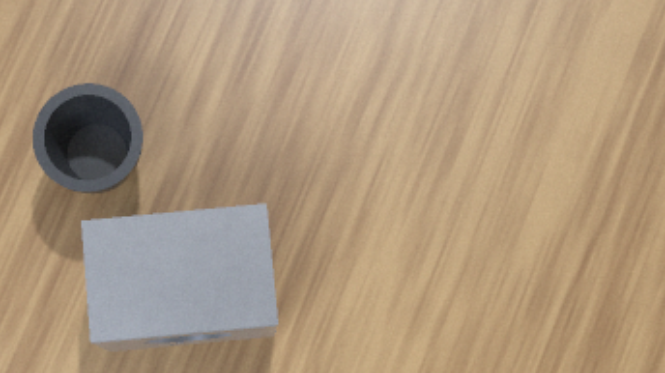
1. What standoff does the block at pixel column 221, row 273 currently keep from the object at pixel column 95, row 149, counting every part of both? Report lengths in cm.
1.6 centimetres
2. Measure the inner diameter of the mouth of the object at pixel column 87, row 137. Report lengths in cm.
3.6 centimetres
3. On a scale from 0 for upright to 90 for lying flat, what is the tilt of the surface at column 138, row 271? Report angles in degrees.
90°
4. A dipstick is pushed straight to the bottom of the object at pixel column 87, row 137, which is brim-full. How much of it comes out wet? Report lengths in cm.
3.5 centimetres
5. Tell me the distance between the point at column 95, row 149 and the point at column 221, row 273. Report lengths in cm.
10.5 centimetres
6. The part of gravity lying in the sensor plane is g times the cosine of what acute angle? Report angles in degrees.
80°
